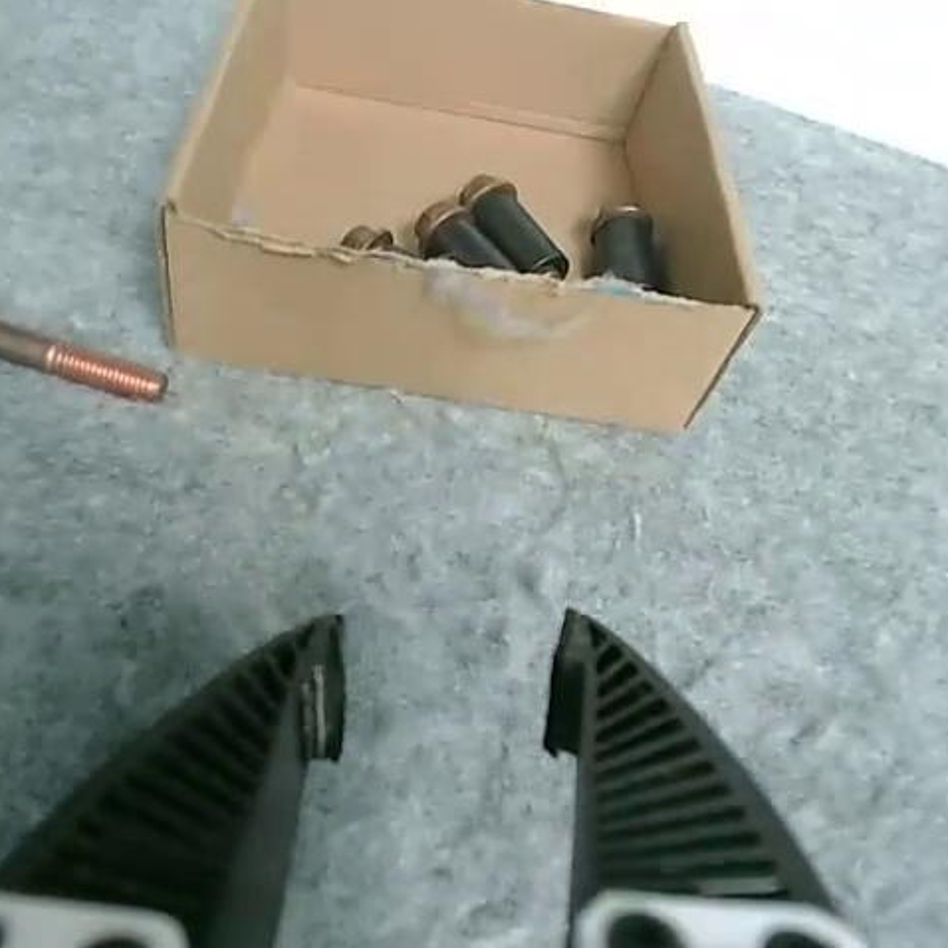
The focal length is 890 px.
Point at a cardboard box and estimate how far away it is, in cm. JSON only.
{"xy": [354, 110], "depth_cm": 33.7}
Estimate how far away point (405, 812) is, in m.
0.18
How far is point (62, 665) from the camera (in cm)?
19.1
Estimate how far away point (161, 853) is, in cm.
8.3
